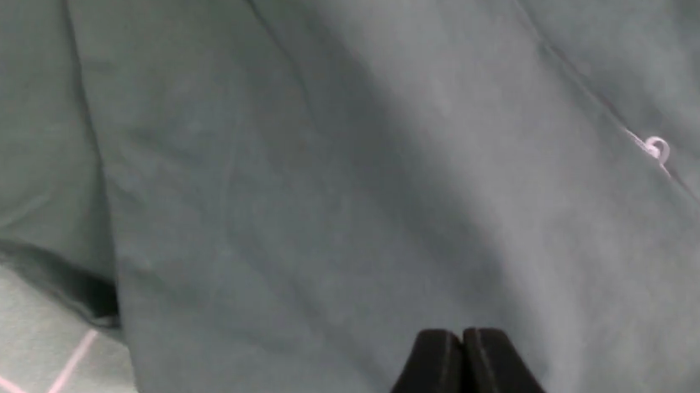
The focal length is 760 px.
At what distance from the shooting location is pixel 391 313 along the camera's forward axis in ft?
0.890

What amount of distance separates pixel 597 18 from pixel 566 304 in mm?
104

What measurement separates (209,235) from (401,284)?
0.070 m

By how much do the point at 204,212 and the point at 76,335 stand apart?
0.062m

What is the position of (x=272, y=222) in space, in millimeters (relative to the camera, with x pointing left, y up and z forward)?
(27, -9, 276)

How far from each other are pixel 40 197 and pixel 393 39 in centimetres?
13.7

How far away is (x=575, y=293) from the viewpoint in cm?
26.6

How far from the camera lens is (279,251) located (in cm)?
27.5

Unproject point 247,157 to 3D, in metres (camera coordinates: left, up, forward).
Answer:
(0.036, 0.014, 0.278)

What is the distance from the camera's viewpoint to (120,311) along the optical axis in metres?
0.280

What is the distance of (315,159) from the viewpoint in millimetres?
276

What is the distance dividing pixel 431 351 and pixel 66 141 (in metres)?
0.216

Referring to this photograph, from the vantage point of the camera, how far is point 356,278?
273 millimetres

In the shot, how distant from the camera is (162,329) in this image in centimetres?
27.7

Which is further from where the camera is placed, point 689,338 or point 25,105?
point 25,105

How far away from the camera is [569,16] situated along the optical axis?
26.9 centimetres

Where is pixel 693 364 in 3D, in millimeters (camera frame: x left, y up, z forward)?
(-122, -60, 261)

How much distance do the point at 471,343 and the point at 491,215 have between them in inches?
6.47

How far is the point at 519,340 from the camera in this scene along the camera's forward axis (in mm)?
267
